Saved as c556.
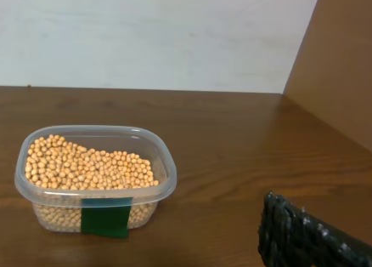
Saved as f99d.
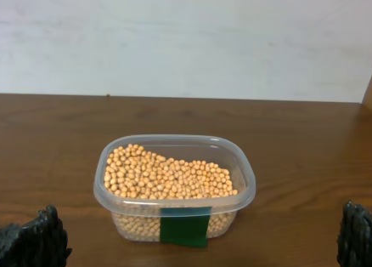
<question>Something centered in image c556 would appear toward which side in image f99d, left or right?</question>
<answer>right</answer>
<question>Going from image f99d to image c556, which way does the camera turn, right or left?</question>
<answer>right</answer>
